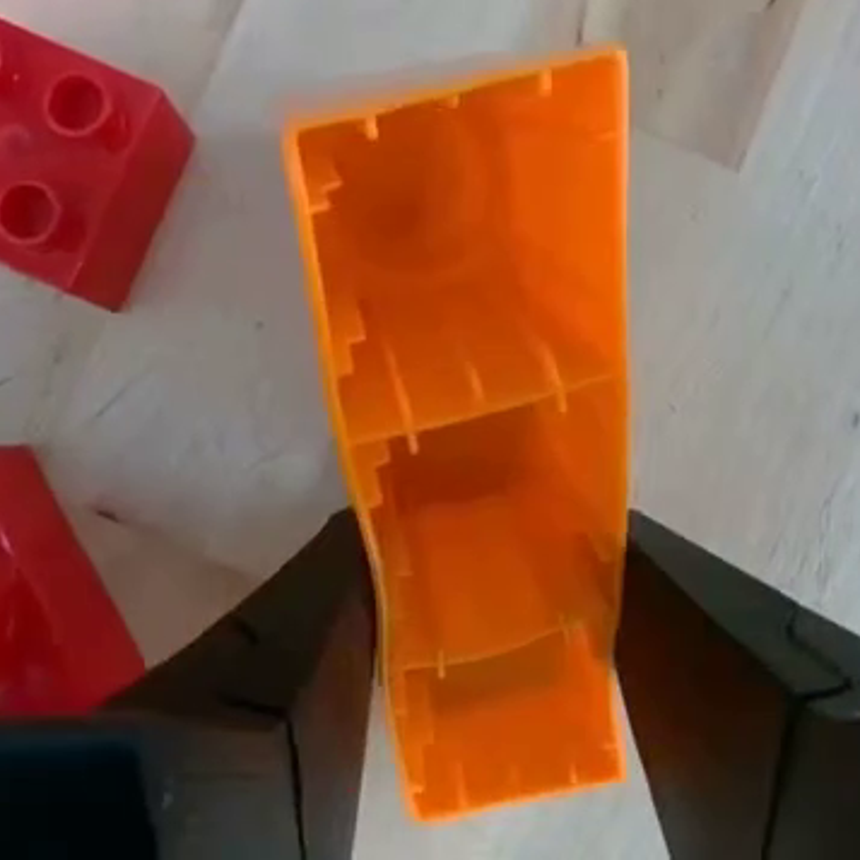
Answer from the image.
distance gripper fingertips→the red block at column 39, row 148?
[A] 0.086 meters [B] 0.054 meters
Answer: A
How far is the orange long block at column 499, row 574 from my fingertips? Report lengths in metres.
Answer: 0.009 meters
